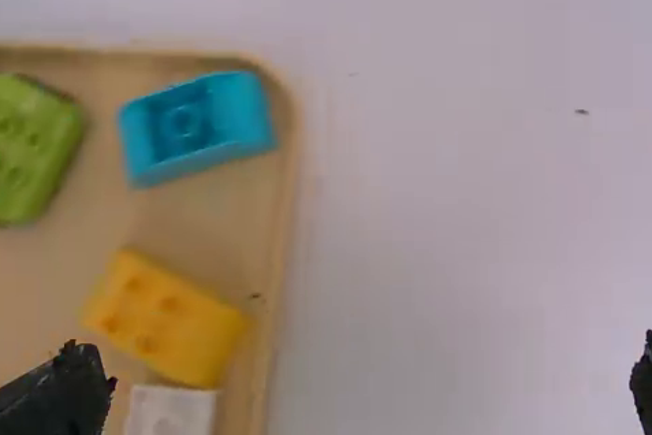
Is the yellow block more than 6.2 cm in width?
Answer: No.
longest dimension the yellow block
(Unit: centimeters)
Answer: 5.6 cm.
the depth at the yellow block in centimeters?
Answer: 20.5 cm.
